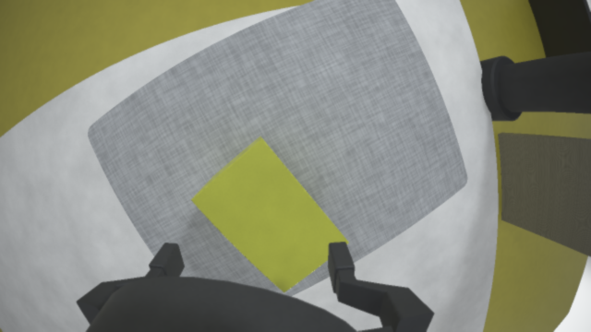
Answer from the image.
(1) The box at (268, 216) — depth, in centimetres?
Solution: 15.2
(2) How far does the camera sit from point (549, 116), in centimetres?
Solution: 139.1
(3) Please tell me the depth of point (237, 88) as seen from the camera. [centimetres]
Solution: 22.1
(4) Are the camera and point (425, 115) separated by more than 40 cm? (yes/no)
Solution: No
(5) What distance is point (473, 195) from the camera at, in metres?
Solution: 0.279
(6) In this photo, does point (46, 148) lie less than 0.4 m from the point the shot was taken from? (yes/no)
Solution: Yes
